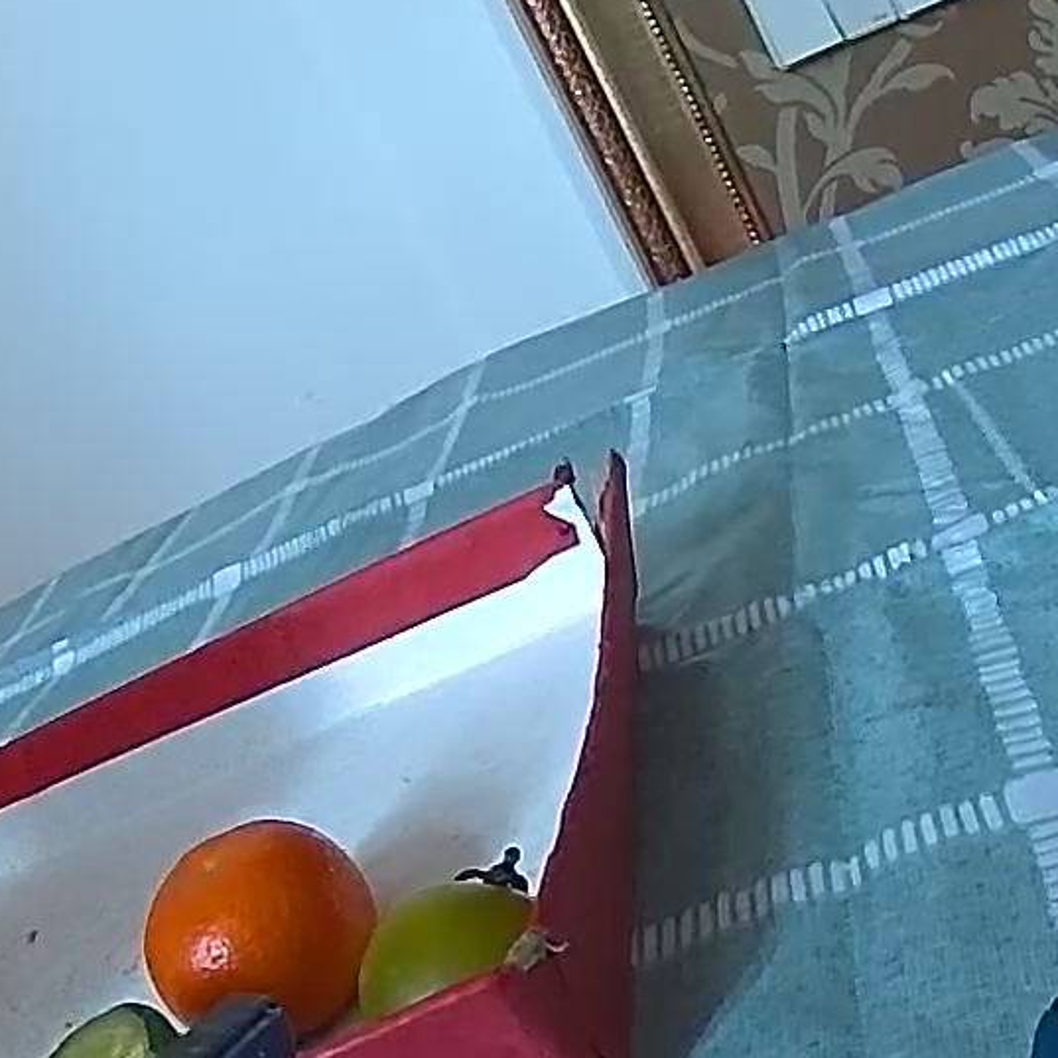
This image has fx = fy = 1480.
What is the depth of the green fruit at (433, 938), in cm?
21.8
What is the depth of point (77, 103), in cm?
83.5
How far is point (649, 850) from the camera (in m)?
0.262
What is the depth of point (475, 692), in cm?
34.5
